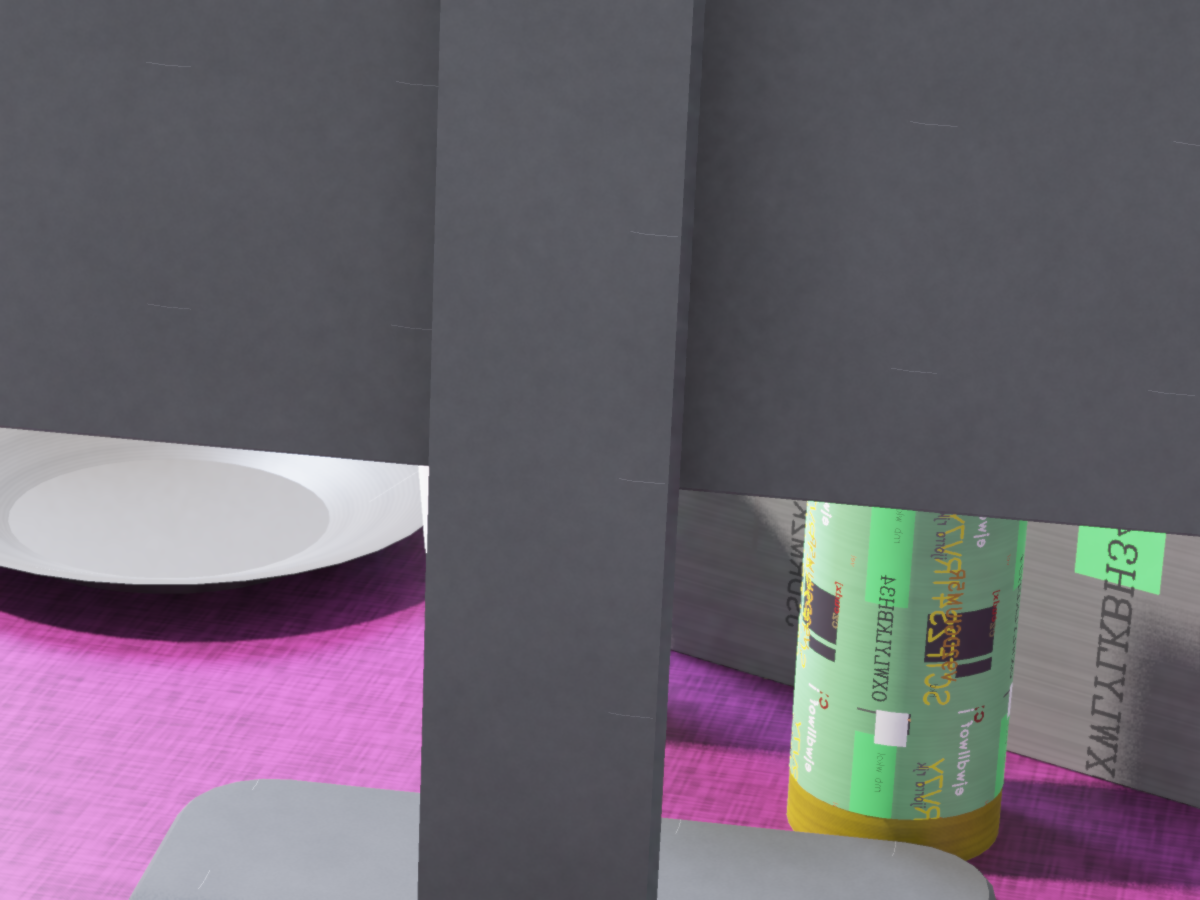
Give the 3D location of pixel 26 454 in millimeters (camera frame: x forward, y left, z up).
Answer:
(1166, 195, -2)

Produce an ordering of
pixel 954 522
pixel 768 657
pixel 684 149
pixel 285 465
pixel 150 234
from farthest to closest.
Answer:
pixel 285 465 > pixel 768 657 > pixel 954 522 > pixel 150 234 > pixel 684 149

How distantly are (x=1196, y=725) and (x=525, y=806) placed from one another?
0.24m

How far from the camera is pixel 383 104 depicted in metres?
0.78

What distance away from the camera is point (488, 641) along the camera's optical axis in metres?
0.79

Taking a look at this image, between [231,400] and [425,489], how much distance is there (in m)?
0.18

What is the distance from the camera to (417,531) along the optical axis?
1141mm

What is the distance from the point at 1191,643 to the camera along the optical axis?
95.7cm

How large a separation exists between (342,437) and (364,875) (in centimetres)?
14.0

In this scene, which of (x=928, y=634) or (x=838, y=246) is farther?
(x=928, y=634)

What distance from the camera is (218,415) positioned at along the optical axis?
2.667ft

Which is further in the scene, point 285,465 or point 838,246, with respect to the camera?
point 285,465

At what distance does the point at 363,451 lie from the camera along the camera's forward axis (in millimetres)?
811

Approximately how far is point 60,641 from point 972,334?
375 millimetres

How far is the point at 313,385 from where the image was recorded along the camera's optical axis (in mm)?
807

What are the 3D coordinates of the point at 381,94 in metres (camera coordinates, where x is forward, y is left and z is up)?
(0.780, 0.050, 0.081)

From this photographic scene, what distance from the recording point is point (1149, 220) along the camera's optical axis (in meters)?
0.76

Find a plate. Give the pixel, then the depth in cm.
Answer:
[190, 512], 113.8 cm
